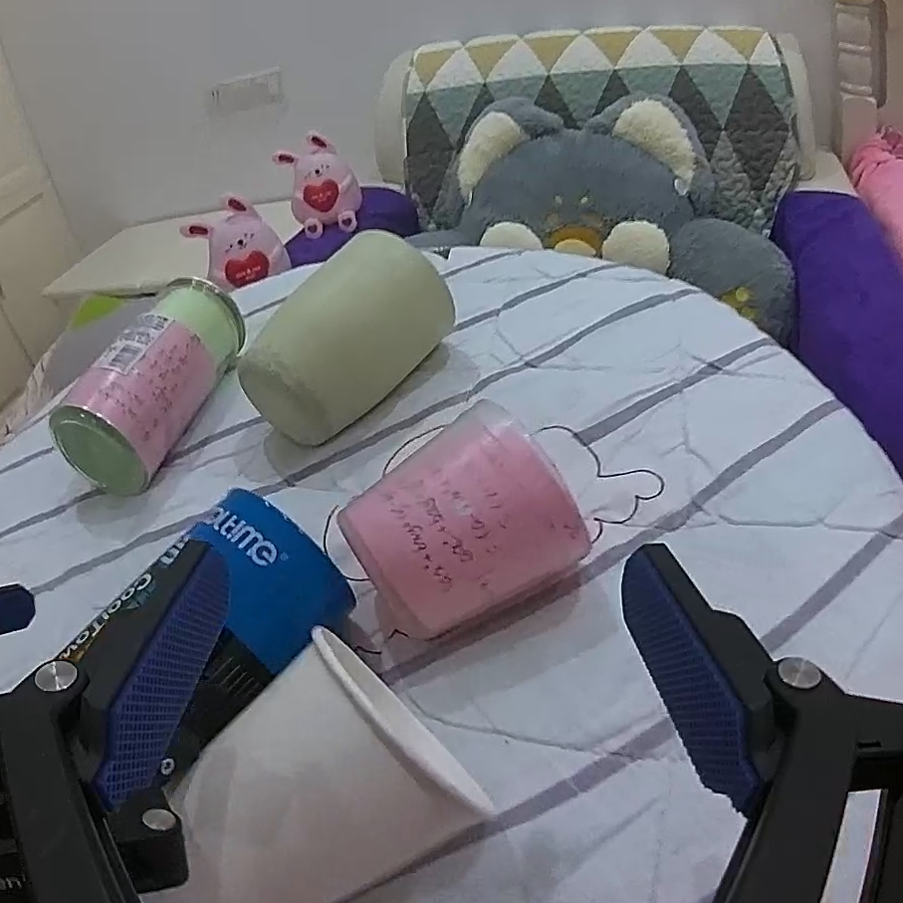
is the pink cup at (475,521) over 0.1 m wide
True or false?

false

